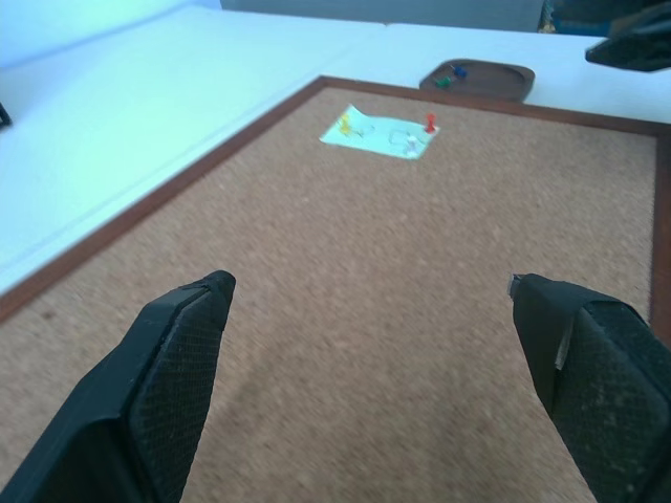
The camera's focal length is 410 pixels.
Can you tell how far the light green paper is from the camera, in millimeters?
297 mm

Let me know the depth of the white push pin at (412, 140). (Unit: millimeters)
290 mm

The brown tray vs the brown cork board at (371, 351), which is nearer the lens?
the brown cork board

